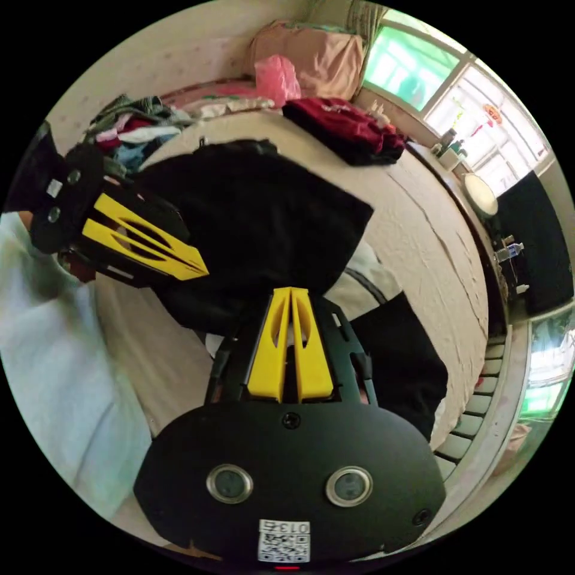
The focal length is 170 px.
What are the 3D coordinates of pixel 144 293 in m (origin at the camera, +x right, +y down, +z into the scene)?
(-0.203, 0.002, 0.184)

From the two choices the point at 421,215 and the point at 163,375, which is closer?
the point at 163,375

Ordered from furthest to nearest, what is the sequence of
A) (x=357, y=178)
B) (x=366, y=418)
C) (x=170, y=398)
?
1. (x=357, y=178)
2. (x=170, y=398)
3. (x=366, y=418)

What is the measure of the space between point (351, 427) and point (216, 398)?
0.052 meters

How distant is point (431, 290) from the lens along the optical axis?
29.4 centimetres

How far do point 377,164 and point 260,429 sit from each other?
0.582 metres

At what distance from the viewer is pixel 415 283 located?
0.285m

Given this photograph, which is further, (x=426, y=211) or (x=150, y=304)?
(x=426, y=211)

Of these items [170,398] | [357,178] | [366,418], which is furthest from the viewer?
[357,178]

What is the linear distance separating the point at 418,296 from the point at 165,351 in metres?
0.441

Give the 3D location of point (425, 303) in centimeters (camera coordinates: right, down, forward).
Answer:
(28.6, 2.4, 28.0)

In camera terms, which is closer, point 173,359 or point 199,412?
point 199,412

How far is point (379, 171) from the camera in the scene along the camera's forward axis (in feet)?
1.197

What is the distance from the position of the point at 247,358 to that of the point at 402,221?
43.4 centimetres

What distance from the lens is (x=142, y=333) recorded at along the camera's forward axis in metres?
0.172

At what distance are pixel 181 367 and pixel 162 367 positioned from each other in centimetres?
3.0

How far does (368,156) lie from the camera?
314mm

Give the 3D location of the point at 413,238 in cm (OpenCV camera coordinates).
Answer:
(29.5, -12.7, 31.9)

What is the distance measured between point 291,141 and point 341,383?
0.498 metres

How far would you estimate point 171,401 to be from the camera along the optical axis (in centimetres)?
15.9

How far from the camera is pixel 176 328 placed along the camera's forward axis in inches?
7.26

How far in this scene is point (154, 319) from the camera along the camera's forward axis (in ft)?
0.591

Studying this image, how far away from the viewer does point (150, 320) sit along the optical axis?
178 mm
